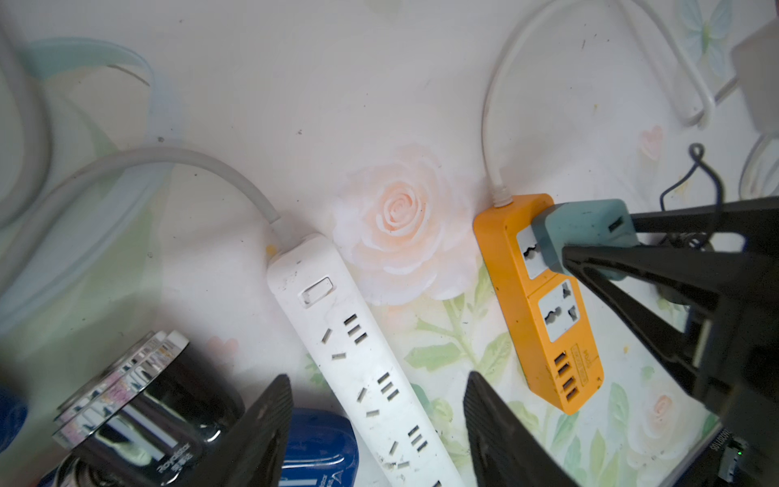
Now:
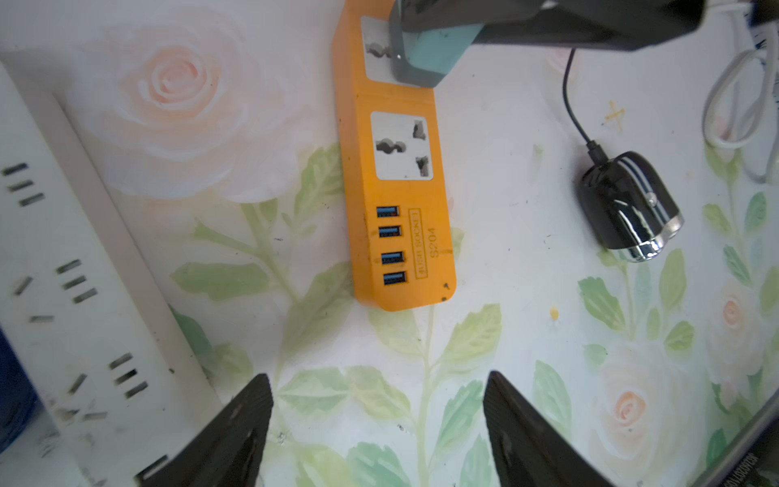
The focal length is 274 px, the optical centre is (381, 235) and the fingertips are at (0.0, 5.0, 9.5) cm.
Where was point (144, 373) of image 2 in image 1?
[425, 436]
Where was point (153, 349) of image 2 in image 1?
[427, 420]
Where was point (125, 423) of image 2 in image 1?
[418, 466]
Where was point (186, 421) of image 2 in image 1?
[447, 460]
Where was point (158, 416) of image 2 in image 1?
[434, 459]
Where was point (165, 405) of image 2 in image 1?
[436, 452]
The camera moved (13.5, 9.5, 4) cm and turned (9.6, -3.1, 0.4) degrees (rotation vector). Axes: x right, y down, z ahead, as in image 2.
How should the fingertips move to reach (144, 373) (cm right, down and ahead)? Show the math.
In image 1: (425, 436)
Lens distortion: small
Without the rotation = (425, 436) rotated by (-9.6, 3.1, -0.4) degrees = (451, 520)
Shift in x = 451 - 144 = 307 px
Pixels from centre = 451 - 381 = 70 px
Depth = (focal length · move right - pixels from centre · move ahead) / shift = (274 · 13.5 - 70 · 4) / 307 = (3699 - 280) / 307 = 3419 / 307 = 11.1 cm
Right of the camera ≈ -9.6 cm
Down from the camera ≈ 5.3 cm
Offset = (right, down, depth) - fingertips = (-9.6, 5.3, 11.1) - (0.0, 5.0, 9.5) = (-9.6, 0.3, 1.6) cm
Would closing now pinch that exact spot? no
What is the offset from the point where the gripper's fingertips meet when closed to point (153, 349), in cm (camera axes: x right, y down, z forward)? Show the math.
In image 1: (427, 420)
Lens distortion: small
Without the rotation = (427, 420) rotated by (-9.6, 3.1, -0.4) degrees = (452, 499)
Shift in x = 452 - 153 = 299 px
Pixels from centre = 452 - 381 = 71 px
Depth = (focal length · move right - pixels from centre · move ahead) / shift = (274 · 13.5 - 71 · 4) / 299 = (3699 - 284) / 299 = 3415 / 299 = 11.4 cm
Right of the camera ≈ -9.5 cm
Down from the camera ≈ 4.5 cm
Offset = (right, down, depth) - fingertips = (-9.5, 4.5, 11.4) - (0.0, 5.0, 9.5) = (-9.5, -0.5, 1.9) cm
Would closing now pinch that exact spot? no
